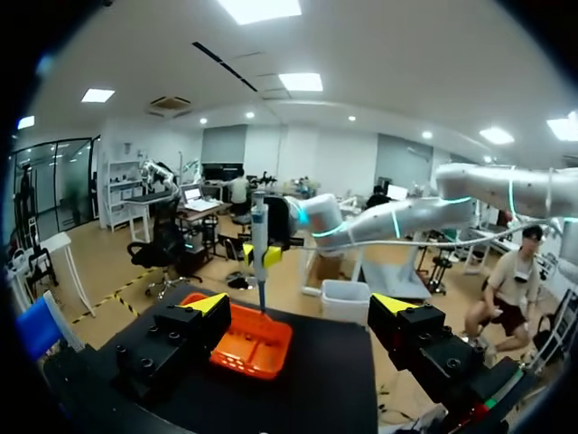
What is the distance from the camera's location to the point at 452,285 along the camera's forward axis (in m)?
2.052

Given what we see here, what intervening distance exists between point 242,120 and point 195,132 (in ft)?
6.332

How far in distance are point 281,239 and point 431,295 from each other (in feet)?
7.898

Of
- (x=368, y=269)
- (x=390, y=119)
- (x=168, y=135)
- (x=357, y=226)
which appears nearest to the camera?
(x=357, y=226)

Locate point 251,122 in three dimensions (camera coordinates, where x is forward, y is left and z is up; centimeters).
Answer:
(463.8, 129.3, 286.3)

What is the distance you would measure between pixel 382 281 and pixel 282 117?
4.126 m

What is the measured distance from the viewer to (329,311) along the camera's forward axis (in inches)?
57.18

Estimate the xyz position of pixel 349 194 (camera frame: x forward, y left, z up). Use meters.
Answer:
(3.726, -1.017, 0.628)

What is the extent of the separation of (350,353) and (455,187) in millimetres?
497

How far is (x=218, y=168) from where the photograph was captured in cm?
539.4

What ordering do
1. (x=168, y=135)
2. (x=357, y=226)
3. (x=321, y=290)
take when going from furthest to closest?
(x=168, y=135), (x=321, y=290), (x=357, y=226)

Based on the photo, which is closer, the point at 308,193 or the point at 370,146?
the point at 308,193

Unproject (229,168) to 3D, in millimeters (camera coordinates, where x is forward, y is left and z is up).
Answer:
(5337, 2060, 1732)

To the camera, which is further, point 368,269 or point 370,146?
point 370,146

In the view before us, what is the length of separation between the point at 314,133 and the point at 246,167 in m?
2.189

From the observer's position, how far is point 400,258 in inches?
118.44

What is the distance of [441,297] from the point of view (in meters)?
1.807

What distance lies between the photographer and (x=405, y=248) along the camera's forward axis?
3488 millimetres

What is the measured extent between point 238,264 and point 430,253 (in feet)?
11.606

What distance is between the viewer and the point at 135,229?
9.681 ft

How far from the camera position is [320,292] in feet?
6.021

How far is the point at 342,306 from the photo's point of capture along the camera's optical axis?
4.645 feet

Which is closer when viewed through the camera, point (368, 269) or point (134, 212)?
point (368, 269)
